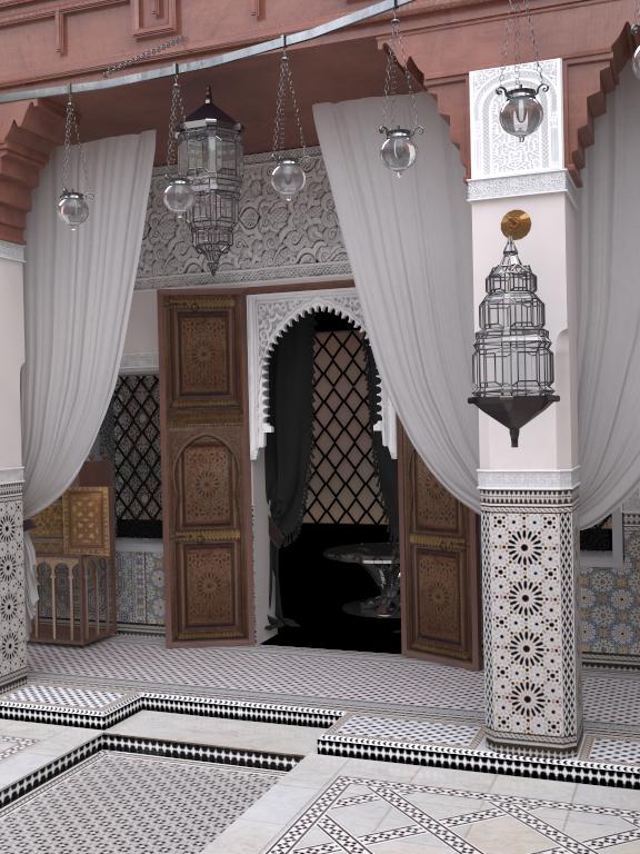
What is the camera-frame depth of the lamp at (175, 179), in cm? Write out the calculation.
Edges: (177, 65), (176, 216)
Actual span across the line of sight ≈ 36.9 cm
Apparent span = sqrt((177 - 176)^2 + (216 - 65)^2) = 151 px
Focal length ≈ 990 px
Depth = focal length * actual span / apparent span = 990 * 36.9 / 151 = 241.9 cm
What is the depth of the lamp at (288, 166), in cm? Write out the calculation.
Edges: (286, 35), (277, 192)
Actual span across the line of sight ≈ 35.7 cm
Apparent span = sqrt((286 - 277)^2 + (192 - 35)^2) = 157 px
Depth = focal length * actual span / apparent span = 990 * 35.7 / 157 = 225.1 cm
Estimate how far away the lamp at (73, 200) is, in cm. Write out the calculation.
Edges: (70, 86), (59, 218)
Actual span across the line of sight ≈ 33.9 cm
Apparent span = sqrt((70 - 59)^2 + (218 - 86)^2) = 132 px
Depth = focal length * actual span / apparent span = 990 * 33.9 / 132 = 254.2 cm
